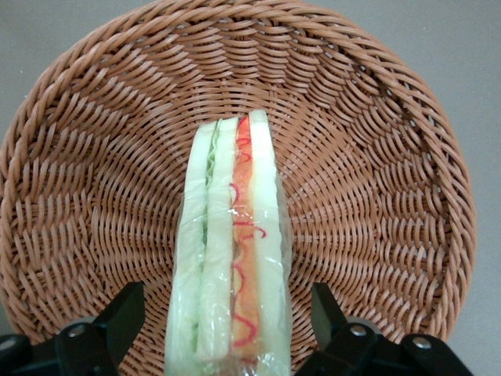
Which half of the frame is the better place to drop a tool that must not touch the part of the basket at [376, 157], left or right?
Answer: left
Moving the basket at [376, 157] away from the photo's centre by pushing: which side is the pusher on, right or left?
Answer: left
